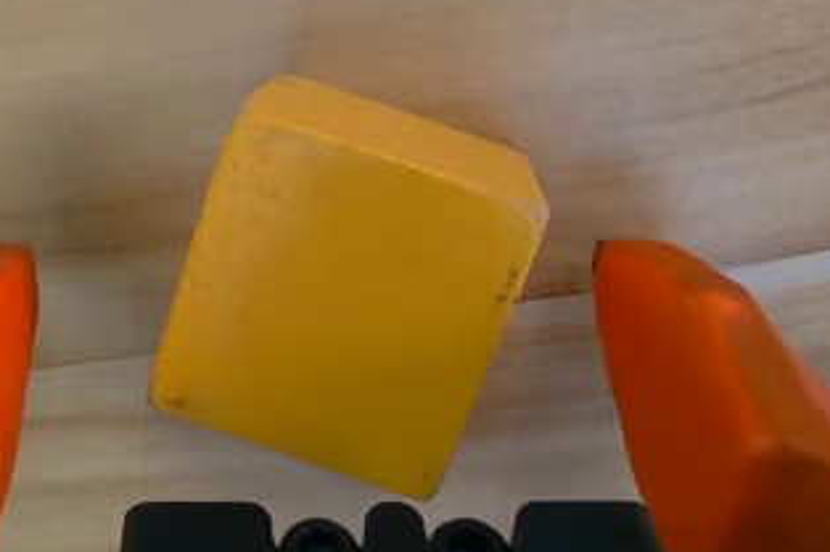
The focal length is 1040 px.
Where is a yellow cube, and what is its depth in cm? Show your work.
Pixel: (366, 239)
Opposite edges: (196, 230), (501, 337)
Apparent size = √((501 − 196)² + (337 − 230)²) = 323 px
True size ≈ 3.8 cm
Depth = focal length × true size ÷ apparent size = 1040 × 3.8 ÷ 323 = 12.2 cm
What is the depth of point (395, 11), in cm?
15.1
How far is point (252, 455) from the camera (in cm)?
17.2
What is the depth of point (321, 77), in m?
0.15
